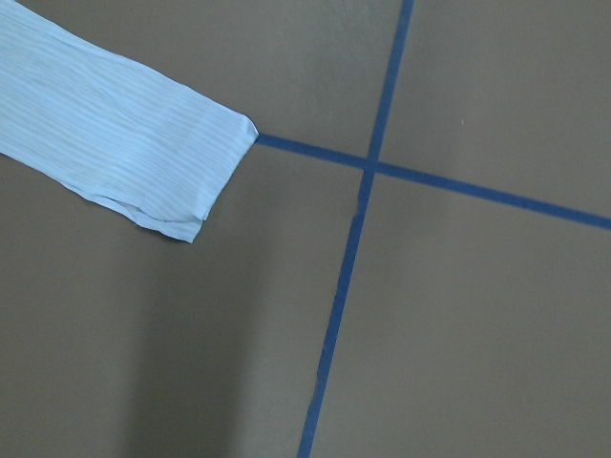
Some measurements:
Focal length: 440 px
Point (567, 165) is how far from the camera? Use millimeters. 388 mm
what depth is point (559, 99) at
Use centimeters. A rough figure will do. 39 cm
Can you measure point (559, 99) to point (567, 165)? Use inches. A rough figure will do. 2 in
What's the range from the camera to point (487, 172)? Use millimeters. 385 mm
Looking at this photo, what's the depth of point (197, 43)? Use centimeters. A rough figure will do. 38 cm
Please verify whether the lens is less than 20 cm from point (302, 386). no
